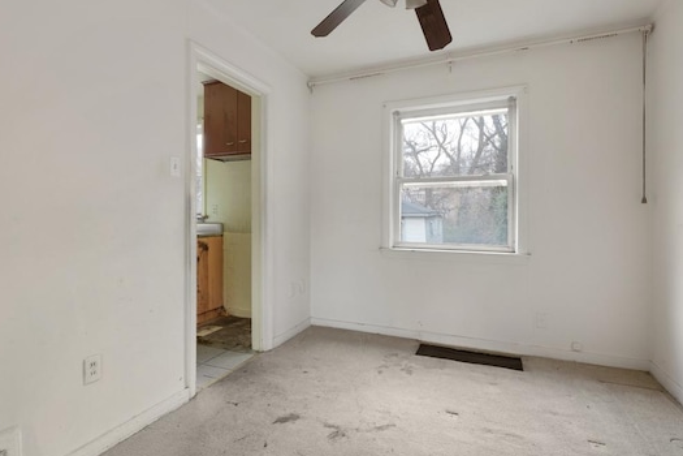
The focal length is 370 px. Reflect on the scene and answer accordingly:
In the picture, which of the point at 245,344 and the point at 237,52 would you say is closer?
the point at 237,52

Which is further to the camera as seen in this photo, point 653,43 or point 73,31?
point 653,43

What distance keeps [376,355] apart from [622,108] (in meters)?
2.49

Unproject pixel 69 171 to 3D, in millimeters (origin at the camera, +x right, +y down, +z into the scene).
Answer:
(-1153, -240, 1461)

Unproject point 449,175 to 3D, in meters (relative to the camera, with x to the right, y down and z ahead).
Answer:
(0.91, -0.46, 3.20)

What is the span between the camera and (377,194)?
3.33 metres

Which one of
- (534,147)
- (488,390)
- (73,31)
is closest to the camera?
(73,31)

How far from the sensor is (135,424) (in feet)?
5.85

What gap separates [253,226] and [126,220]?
4.02 ft

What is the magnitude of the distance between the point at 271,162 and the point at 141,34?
4.25 feet

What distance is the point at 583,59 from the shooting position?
2.74 metres

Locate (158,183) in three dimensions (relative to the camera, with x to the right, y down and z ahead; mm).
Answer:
(-986, -242, 1884)

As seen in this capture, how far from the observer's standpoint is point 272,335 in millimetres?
2952

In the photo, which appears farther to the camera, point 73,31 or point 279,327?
point 279,327

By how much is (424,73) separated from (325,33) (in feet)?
4.73

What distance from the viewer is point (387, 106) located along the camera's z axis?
328cm

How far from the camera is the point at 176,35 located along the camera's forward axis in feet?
6.45

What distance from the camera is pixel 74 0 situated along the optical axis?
1.47 m

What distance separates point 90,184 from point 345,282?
2343mm

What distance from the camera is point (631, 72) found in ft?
8.71

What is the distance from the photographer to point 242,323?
3662 mm

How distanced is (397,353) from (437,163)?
1628mm

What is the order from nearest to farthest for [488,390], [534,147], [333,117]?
[488,390] → [534,147] → [333,117]
